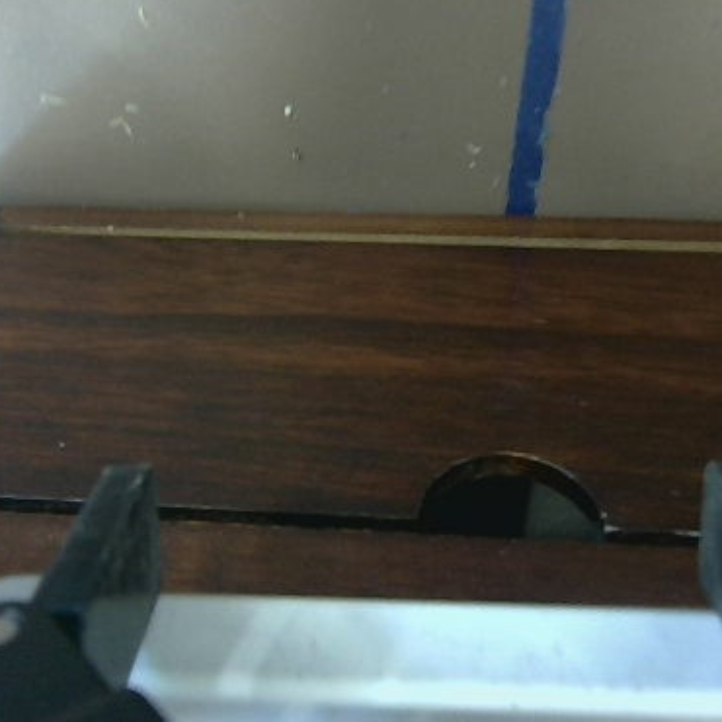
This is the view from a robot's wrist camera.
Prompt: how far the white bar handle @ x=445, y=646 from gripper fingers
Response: 3.4 cm

